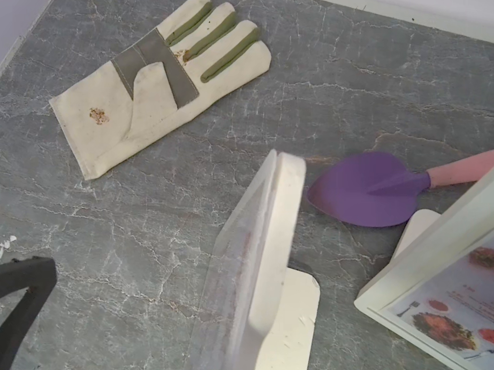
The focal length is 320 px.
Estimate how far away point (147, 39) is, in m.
0.407
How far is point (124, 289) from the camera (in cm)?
32.7
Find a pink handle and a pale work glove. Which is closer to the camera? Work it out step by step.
Pink handle: at (466, 171), depth ≈ 28.4 cm
Pale work glove: at (201, 54), depth ≈ 37.9 cm
Comparison: 28.4 < 37.9
Answer: pink handle
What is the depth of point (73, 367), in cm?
31.5
